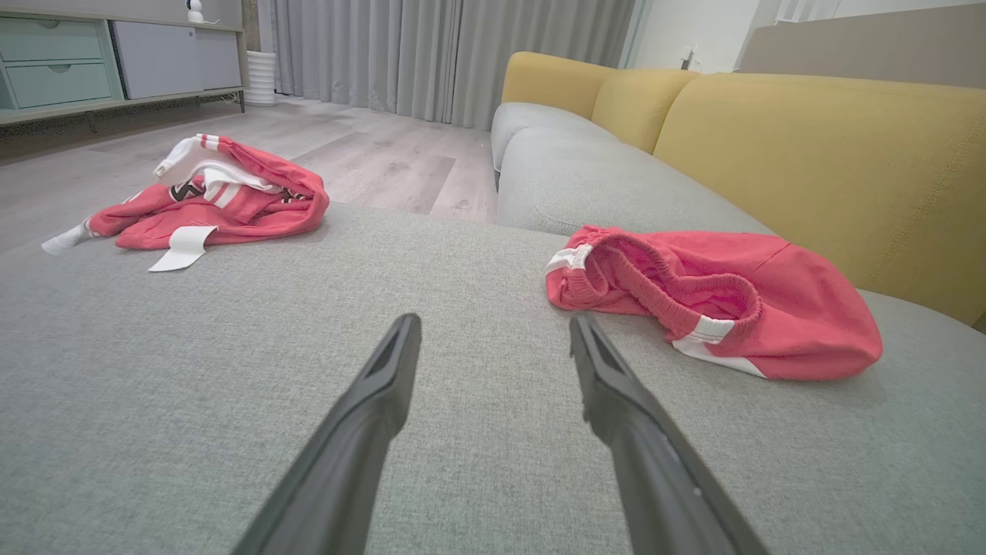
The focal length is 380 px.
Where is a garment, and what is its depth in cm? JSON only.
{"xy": [755, 303], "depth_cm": 25.1}
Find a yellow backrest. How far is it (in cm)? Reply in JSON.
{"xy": [843, 156], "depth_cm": 71.0}
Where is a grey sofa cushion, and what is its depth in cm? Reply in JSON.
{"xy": [576, 179], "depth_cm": 78.4}
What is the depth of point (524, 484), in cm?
17.4
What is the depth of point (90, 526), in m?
0.133
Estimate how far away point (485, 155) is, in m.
2.570
